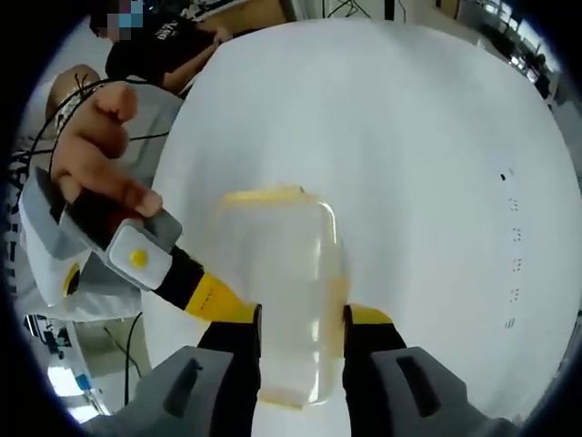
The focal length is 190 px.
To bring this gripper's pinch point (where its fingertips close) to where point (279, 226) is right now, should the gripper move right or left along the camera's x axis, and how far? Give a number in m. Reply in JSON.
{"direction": "left", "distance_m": 0.031}

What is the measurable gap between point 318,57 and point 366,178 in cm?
25.9

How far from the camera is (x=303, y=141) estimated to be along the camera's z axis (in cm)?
22.2

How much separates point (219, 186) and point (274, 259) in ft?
0.41

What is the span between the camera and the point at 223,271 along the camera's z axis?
0.21m

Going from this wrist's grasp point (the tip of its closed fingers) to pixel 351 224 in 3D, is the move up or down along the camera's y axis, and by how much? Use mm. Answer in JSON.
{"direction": "up", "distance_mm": 52}

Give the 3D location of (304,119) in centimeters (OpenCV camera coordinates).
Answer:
(0.8, -13.4, 22.8)

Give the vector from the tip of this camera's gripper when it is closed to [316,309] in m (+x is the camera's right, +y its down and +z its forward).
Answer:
(0.007, 0.035, 0.058)

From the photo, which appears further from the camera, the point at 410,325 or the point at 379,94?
the point at 379,94

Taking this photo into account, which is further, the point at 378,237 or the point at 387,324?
the point at 378,237

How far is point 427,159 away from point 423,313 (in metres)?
0.17

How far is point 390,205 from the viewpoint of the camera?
18.6 centimetres

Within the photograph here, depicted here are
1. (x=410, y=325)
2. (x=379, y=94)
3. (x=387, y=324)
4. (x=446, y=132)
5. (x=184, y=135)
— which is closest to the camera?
(x=387, y=324)

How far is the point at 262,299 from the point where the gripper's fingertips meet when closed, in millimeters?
94

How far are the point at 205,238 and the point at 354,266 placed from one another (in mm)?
183

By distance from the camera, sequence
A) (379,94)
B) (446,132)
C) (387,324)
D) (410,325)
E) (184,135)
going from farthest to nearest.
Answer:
(184,135) > (379,94) > (446,132) > (410,325) > (387,324)

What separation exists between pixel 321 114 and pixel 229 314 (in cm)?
24.3

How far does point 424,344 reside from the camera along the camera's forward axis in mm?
146

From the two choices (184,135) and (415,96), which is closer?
(415,96)

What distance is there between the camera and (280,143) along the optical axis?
9.03 inches

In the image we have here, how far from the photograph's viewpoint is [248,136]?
9.66 inches

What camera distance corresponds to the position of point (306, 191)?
209mm

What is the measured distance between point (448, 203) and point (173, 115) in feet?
1.73

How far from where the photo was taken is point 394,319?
0.533 feet

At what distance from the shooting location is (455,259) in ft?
0.51

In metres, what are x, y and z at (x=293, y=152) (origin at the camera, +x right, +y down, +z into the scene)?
(-0.006, -0.083, 0.222)

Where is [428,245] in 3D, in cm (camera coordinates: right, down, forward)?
(13.7, 2.5, 16.8)
